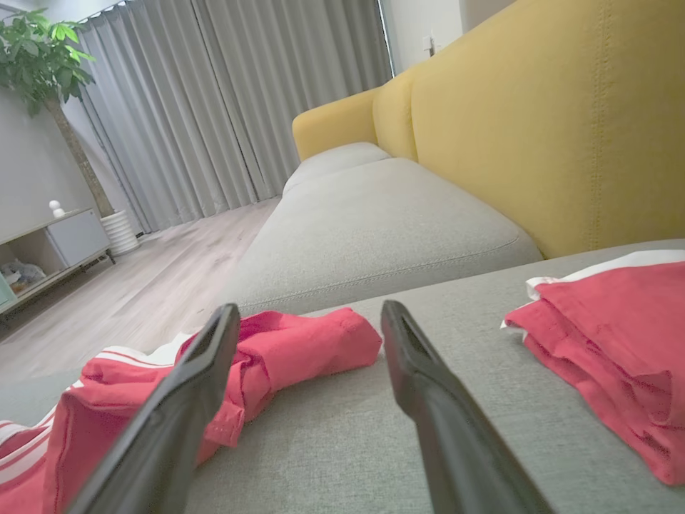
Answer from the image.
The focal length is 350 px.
Between the folded red garment located at column 655, row 343 and the spot at column 95, row 83, what's the distance? Round it. Answer: 4.30 meters
How much farther off is the spot at column 531, row 28 than the folded red garment located at column 655, row 343? Round it. Answer: 0.35 meters
How far away does the spot at column 133, row 35 sit from the point where this was shot? Round it. Answer: 3.12 meters
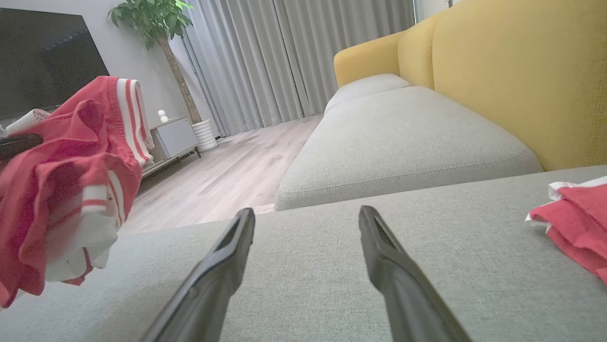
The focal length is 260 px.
Between the dark television screen located at column 24, row 63 and the spot at column 86, row 56, what's the distance? Round it. Answer: 0.52 meters
How far away does the dark television screen located at column 24, row 63 sit from the point where this was shot? Round it. Answer: 1.80 meters
